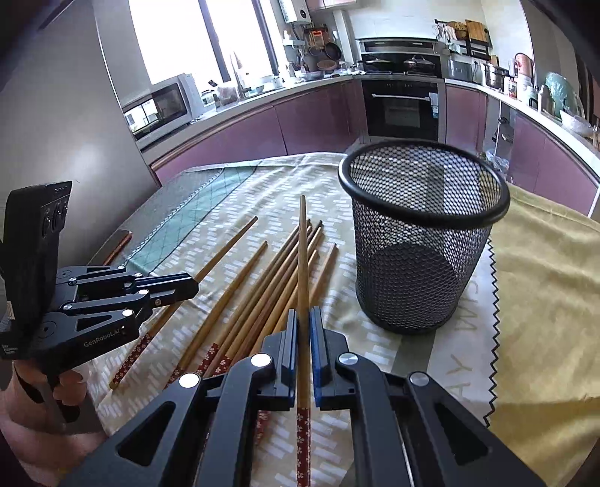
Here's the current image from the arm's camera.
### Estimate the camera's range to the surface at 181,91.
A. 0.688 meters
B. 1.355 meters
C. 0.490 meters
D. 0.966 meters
A

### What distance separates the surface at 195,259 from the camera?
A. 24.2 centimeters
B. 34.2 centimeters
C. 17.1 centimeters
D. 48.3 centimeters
A

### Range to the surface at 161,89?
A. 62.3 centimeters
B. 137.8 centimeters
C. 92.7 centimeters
A

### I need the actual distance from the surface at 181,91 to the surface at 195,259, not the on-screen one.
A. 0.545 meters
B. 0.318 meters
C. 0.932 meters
C

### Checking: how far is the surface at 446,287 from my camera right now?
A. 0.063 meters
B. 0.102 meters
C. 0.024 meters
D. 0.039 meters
B

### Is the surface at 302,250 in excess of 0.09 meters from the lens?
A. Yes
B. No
A

